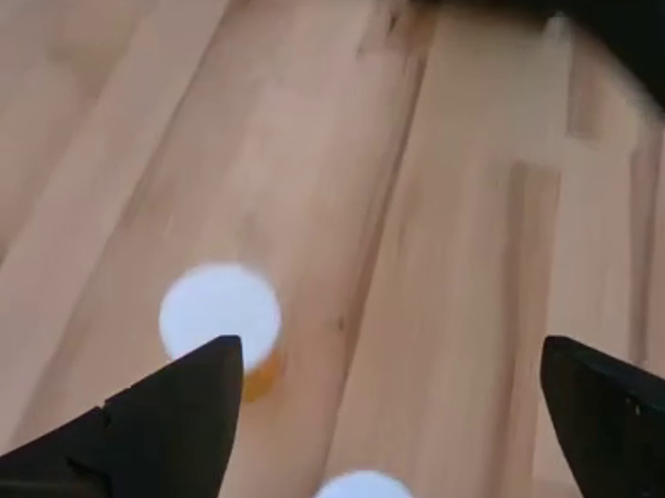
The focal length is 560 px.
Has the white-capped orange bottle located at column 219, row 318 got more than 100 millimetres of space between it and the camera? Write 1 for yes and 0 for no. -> 1
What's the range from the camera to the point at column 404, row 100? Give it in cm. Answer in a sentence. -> The distance between the lens and the point at column 404, row 100 is 35.1 centimetres.
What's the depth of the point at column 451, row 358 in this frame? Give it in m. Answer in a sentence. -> The depth of the point at column 451, row 358 is 0.276 metres.
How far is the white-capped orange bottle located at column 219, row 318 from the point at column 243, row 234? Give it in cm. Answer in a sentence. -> A string stretched from the white-capped orange bottle located at column 219, row 318 to the point at column 243, row 234 would measure 9.8 centimetres.
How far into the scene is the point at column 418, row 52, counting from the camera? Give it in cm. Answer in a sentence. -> The camera is separated from the point at column 418, row 52 by 37.0 centimetres.
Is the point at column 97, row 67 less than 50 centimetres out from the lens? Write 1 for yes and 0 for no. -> 1
